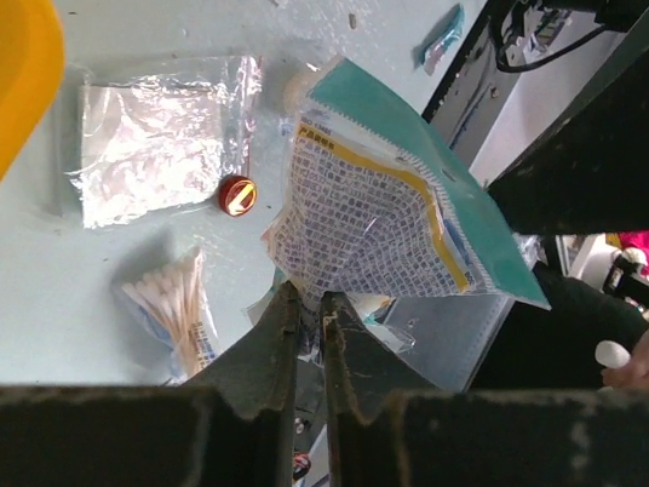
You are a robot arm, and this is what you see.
**What is the distance between the camera and pixel (614,158) (cm)?**
12.2

**Between pixel (98,122) and pixel (390,155), what's closest to the camera?**
pixel (390,155)

**I'd like the distance from the camera to pixel (149,315). Report lengths in cm.**
30.7

**how far pixel (390,155) from pixel (149,315)
Report lengths in cm.**
23.1

**If I drew a straight line from pixel (438,99) to pixel (104,310), how long would it be (cm)?**
34.9

**Please determine whether pixel (104,310) is closer to the camera than pixel (438,99).**
yes

